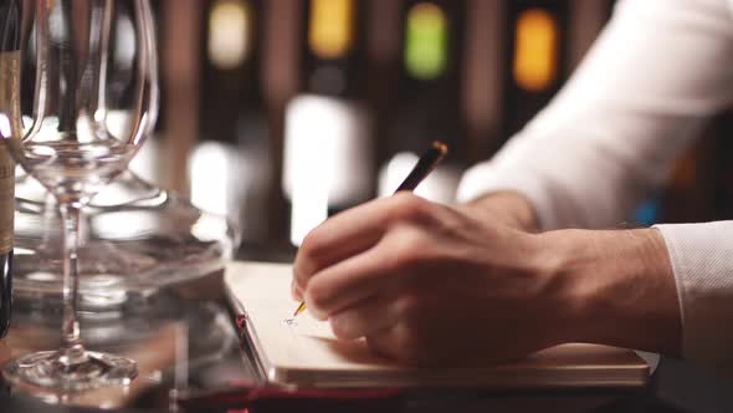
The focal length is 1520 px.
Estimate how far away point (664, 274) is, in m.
0.762
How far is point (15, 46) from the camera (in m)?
0.725
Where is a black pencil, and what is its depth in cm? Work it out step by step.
Position in the image: (411, 179)
Opposite edges: (293, 316), (444, 143)
Size in the image = √((444 - 293)² + (316 - 143)²) = 230 px
Real size ≈ 11.5 cm
Depth = focal length × real size / size in the image = 1520 × 11.5 / 230 = 76.0 cm
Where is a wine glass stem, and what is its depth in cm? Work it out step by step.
Position in the image: (71, 285)
Opposite edges: (70, 202), (71, 363)
Size in the image = √((71 - 70)² + (363 - 202)²) = 161 px
Real size ≈ 7.6 cm
Depth = focal length × real size / size in the image = 1520 × 7.6 / 161 = 71.8 cm
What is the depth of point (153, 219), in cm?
95.6
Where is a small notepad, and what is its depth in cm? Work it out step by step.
Position in the image: (359, 366)
Opposite edges: (236, 310), (642, 385)
Size in the image = √((642 - 236)² + (385 - 310)²) = 413 px
Real size ≈ 19.4 cm
Depth = focal length × real size / size in the image = 1520 × 19.4 / 413 = 71.4 cm
